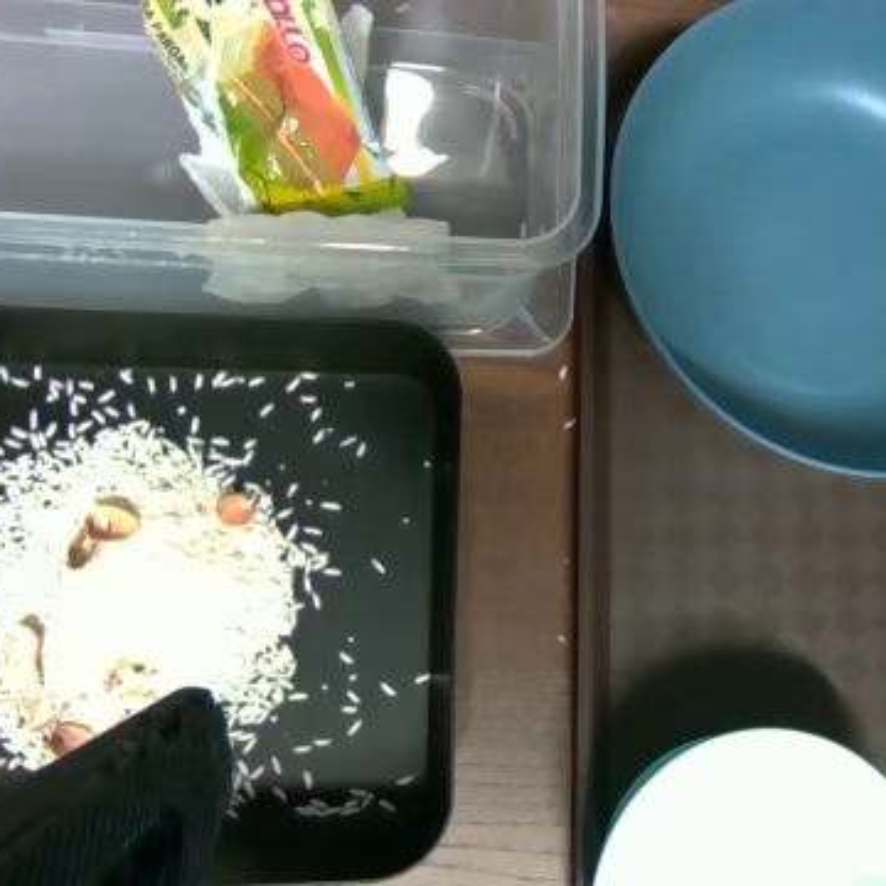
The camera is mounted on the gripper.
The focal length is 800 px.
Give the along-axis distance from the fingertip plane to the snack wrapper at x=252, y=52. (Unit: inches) 8.2 in
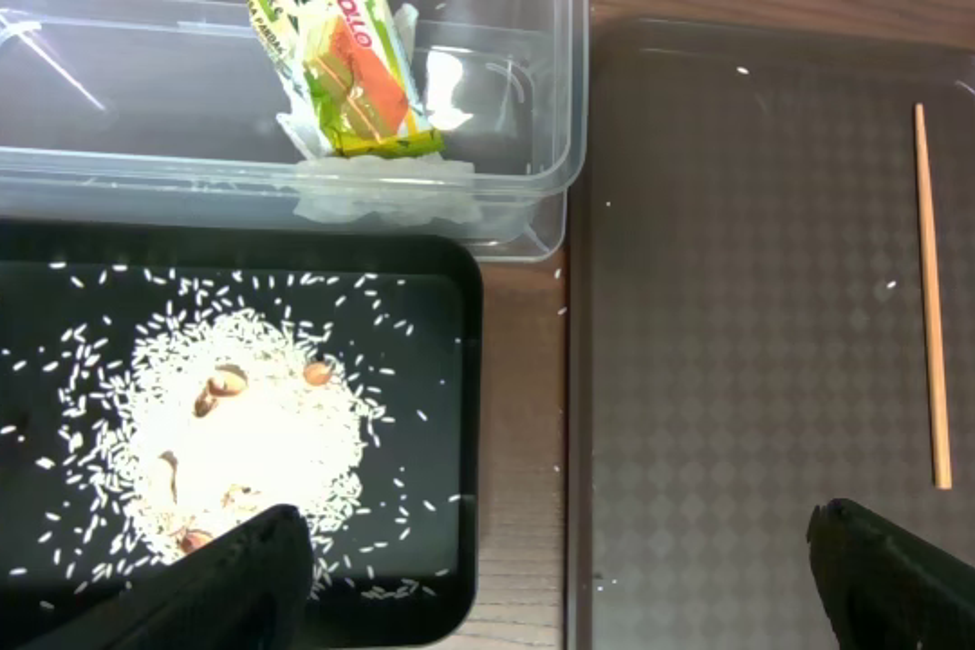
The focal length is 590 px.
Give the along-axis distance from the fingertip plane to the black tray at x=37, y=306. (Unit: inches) 7.7 in
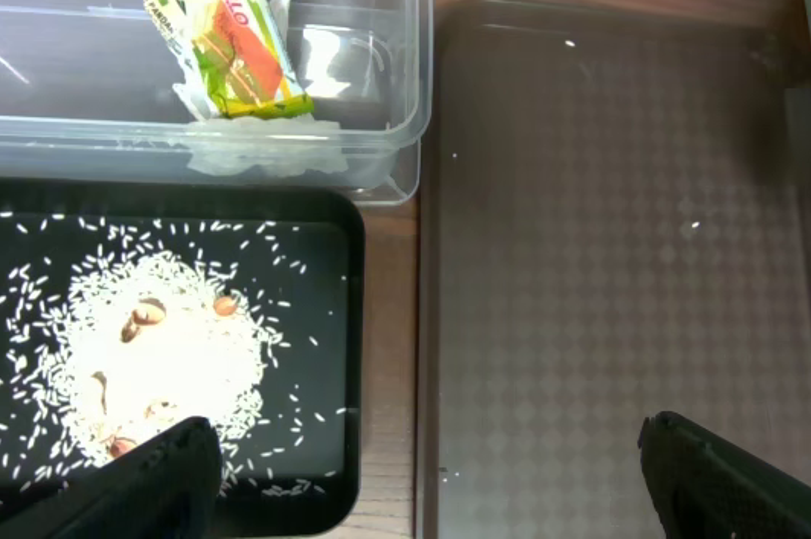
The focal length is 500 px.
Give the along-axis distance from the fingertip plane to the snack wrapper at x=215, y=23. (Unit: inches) 8.2 in
